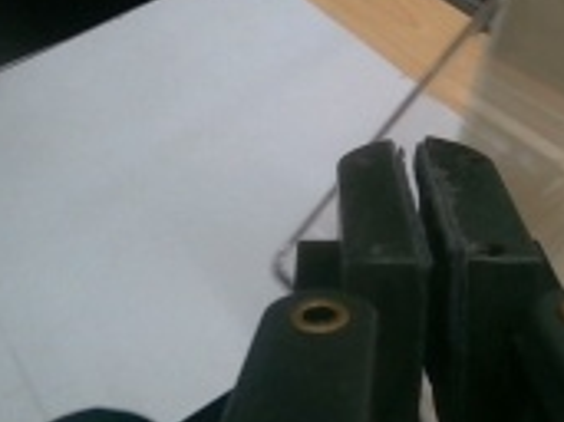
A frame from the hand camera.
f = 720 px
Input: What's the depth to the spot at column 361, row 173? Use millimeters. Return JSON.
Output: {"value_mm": 102}
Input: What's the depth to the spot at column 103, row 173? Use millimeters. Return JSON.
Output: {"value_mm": 474}
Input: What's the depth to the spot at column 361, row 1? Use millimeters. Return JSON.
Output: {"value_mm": 585}
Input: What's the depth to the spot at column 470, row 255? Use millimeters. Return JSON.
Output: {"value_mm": 77}
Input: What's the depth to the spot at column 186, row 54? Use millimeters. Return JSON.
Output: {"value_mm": 541}
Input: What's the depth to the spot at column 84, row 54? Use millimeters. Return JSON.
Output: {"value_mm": 552}
